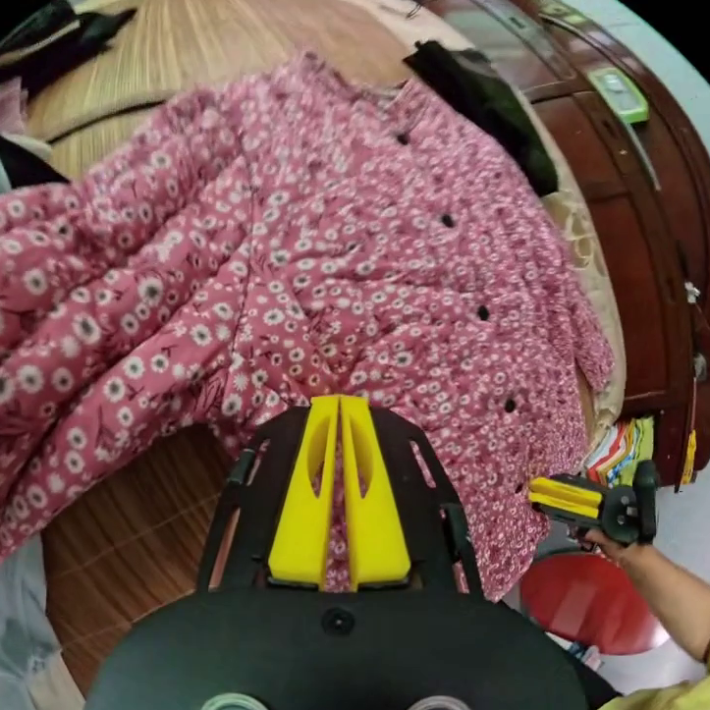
<question>distance from camera to the surface at <490, 320>?</question>
<answer>29.8 cm</answer>
<question>hey which is further back, the surface at <493, 578> or the surface at <178, 567></question>
<answer>the surface at <493, 578></answer>
<question>ok so the surface at <534, 593> and the surface at <461, 346>, which one is further away from the camera in this shot</question>
<answer>the surface at <534, 593></answer>
